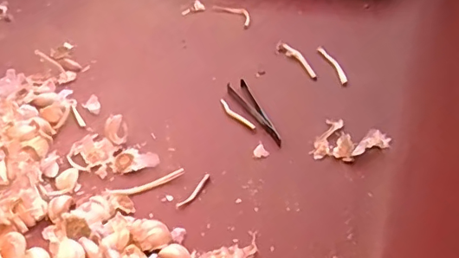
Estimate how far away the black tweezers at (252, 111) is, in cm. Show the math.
Edge pixels: (239, 83), (281, 147)
Physical size across the line of sight ≈ 8.5 cm
Apparent size = sqrt((281 - 239)^2 + (147 - 83)^2) = 77 px
Focal length ≈ 510 px
Depth = focal length * physical size / apparent size = 510 * 8.5 / 77 = 56.3 cm
